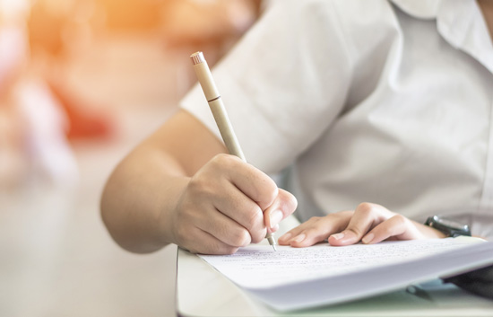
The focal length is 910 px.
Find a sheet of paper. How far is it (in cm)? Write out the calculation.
Pixel: (318, 259)
Edge pixels: (208, 262), (474, 241)
Size in the image = sqrt((474 - 208)^2 + (262 - 241)^2) = 267 px
Real size: about 17.8 cm
Distance from the camera = focal length * real size / size in the image = 910 * 17.8 / 267 = 60.7 cm
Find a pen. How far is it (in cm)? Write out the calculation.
Pixel: (219, 113)
Edge pixels: (195, 52), (276, 250)
Size in the image = sqrt((276 - 195)^2 + (250 - 52)^2) = 214 px
Real size: about 15.1 cm
Distance from the camera = focal length * real size / size in the image = 910 * 15.1 / 214 = 64.2 cm
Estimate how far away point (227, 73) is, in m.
0.893
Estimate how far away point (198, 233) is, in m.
0.651
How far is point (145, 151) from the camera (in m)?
0.836
